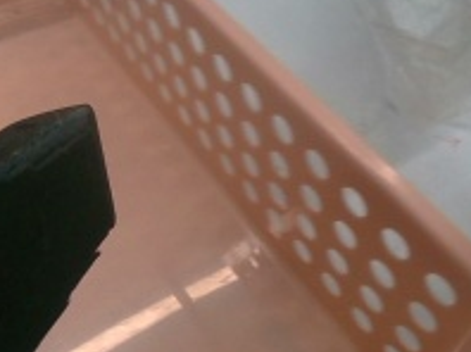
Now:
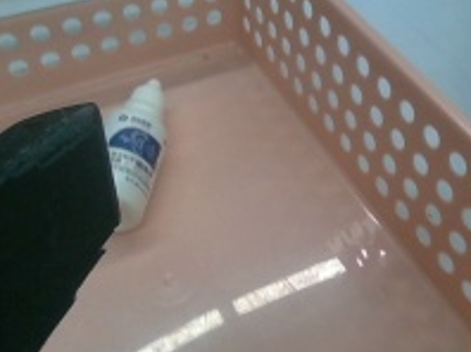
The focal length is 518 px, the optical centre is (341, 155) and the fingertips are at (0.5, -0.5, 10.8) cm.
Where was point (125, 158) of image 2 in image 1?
out of view
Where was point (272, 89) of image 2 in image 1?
[101, 48]
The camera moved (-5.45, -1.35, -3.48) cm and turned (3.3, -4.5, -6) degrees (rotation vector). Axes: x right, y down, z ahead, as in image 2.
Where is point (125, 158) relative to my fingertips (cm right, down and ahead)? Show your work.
Same point in image 1: out of view, so can't triangulate
Depth by eye ≈ 22.0 cm
Right of the camera = (x - centre x) × depth / focal length = (125 - 341) × 22.0 / 518 = -9.2 cm
Down from the camera = (y - centre y) × depth / focal length = (158 - 155) × 22.0 / 518 = 0.1 cm
From the fingertips = (right, down, depth) - fingertips = (-9.2, 0.1, 22.0) - (0.5, -0.5, 10.8) = (-9.7, 0.6, 11.2) cm
Is that point where the fingertips would close? no
